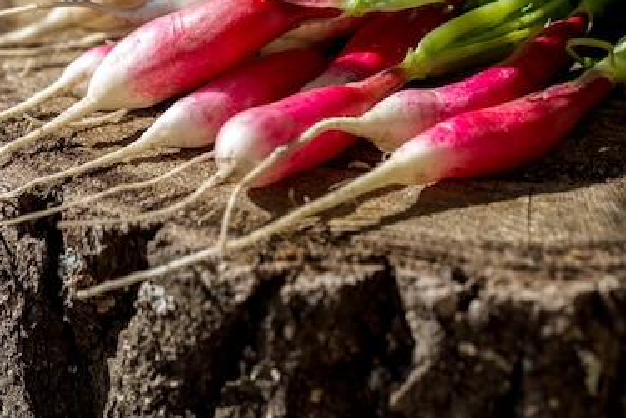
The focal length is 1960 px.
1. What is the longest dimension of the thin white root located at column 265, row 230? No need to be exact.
Roughly 7cm at its longest.
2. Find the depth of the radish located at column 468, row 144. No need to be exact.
Depth: 40cm.
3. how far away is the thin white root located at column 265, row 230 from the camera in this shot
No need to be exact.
About 38cm.
